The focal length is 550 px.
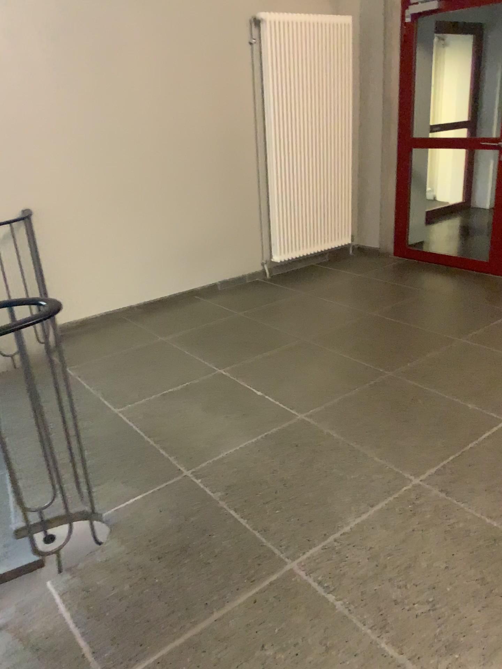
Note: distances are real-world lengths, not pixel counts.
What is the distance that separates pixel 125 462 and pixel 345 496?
3.25ft

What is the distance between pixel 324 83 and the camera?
15.9 ft

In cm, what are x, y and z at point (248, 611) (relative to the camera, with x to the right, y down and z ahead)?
(0, 89, 173)

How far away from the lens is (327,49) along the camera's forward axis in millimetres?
4742

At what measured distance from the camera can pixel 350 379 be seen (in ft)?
10.2

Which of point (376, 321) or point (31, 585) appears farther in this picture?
point (376, 321)

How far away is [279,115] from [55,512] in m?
3.68

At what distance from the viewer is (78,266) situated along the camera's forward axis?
4.07 m

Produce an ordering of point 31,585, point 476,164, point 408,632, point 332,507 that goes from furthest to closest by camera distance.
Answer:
point 476,164 > point 332,507 > point 31,585 > point 408,632

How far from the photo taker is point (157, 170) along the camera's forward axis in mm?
4262

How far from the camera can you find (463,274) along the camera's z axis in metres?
4.78

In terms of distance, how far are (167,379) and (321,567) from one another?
1.66 metres

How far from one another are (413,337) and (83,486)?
2.26 m

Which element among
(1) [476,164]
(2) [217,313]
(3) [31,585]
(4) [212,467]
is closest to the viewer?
(3) [31,585]

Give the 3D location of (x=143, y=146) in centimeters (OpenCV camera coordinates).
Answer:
(-79, -135, 415)

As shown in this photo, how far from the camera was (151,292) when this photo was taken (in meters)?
4.52

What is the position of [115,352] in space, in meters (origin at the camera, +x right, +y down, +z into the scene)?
(-0.90, 0.17, 3.68)

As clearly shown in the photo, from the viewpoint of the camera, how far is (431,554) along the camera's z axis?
1.88 metres

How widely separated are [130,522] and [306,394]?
1.21m

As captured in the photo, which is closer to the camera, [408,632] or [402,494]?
[408,632]

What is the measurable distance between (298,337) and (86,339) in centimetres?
150

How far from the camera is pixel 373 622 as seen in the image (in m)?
1.66

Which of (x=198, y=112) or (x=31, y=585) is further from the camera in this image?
(x=198, y=112)
